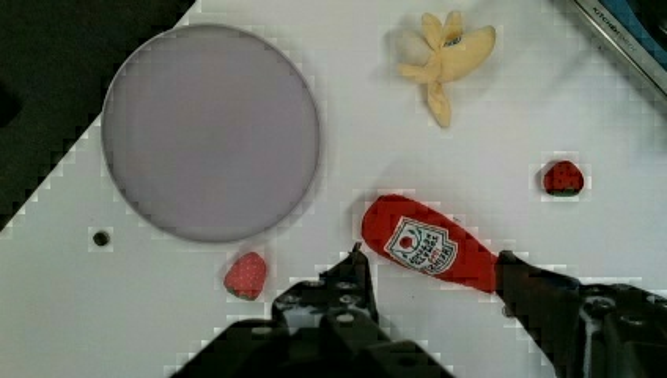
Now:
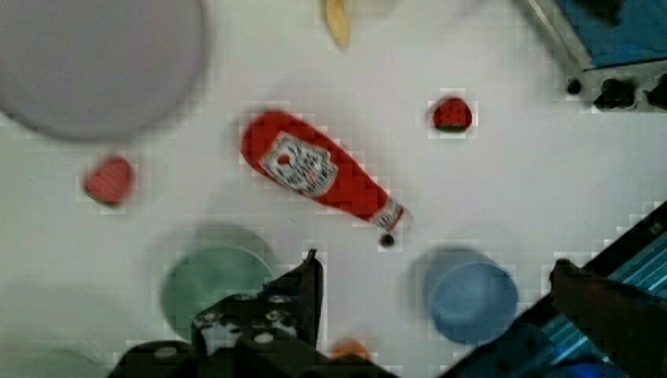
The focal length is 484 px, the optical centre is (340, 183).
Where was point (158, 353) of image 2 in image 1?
on the gripper
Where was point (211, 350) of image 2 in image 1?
on the gripper
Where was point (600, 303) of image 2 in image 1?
on the gripper
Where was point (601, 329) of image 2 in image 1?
on the gripper
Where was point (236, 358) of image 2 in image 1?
on the gripper
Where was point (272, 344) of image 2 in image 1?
on the gripper
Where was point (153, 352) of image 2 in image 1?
on the gripper
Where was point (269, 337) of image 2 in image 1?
on the gripper
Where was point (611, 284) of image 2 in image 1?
on the gripper
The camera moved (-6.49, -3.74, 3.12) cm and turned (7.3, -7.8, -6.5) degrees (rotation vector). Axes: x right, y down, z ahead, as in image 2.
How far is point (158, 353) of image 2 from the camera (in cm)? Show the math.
In image 1: it moves with the camera, so can't triangulate
Depth ≈ 9.5 cm
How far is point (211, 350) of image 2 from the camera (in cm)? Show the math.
In image 1: it moves with the camera, so can't triangulate
Depth ≈ 10.4 cm
